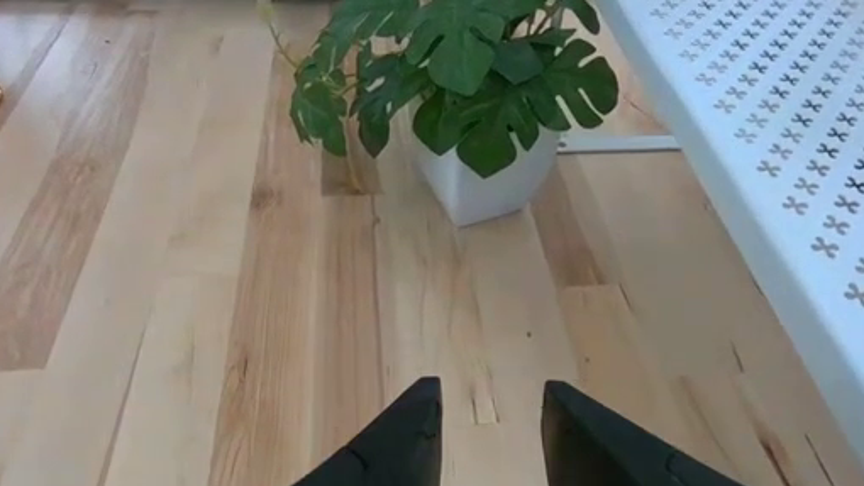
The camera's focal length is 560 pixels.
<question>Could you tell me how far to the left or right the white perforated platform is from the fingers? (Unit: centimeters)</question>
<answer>Roughly 11.1 cm right for the white perforated platform.</answer>
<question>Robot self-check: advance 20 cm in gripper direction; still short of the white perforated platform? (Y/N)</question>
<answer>N.</answer>
